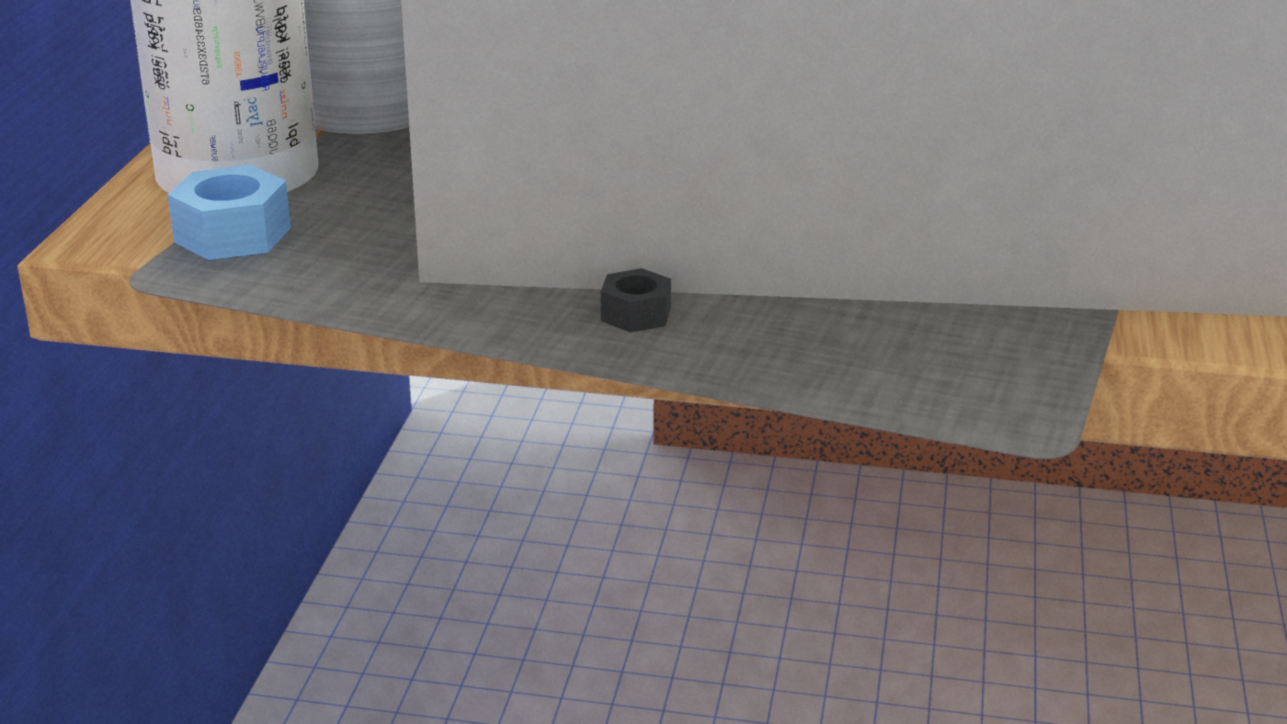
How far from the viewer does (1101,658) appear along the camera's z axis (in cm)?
167.7

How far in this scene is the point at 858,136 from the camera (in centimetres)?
52.6

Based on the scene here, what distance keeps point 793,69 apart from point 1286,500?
4.991 ft

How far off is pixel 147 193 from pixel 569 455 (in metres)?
1.371

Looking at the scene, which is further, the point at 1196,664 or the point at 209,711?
the point at 1196,664

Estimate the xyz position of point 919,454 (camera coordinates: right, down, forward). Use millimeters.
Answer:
(293, 98, 1942)

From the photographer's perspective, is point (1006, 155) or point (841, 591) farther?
point (841, 591)

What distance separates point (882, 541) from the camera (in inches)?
72.36

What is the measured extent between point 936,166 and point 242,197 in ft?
0.735

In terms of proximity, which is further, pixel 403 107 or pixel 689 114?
pixel 403 107

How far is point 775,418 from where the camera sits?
1.953 meters

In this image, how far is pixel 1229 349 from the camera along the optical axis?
1.725 ft

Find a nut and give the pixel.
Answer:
[229,212]

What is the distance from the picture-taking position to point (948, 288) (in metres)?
0.547

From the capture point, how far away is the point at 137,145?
1.308 meters

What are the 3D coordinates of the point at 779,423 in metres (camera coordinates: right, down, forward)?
(0.145, 0.065, 1.955)

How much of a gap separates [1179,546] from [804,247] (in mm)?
1395

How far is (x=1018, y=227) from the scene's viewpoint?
536 mm
